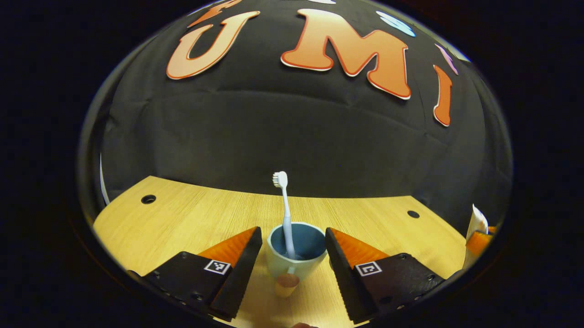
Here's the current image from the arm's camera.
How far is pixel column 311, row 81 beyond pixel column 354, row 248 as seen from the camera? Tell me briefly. With pixel column 354, row 248 set to zero depth, pixel column 311, row 81 sits at 7.6 inches.
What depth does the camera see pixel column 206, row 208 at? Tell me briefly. Pixel column 206, row 208 appears at a camera distance of 13.2 inches.
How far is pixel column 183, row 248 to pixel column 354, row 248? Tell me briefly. Straight-line distance, pixel column 183, row 248 to pixel column 354, row 248: 12.0 inches.
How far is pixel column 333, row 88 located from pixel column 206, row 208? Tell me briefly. distance from pixel column 333, row 88 to pixel column 206, row 208 is roughly 18.9 inches
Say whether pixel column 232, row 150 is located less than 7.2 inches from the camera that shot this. No
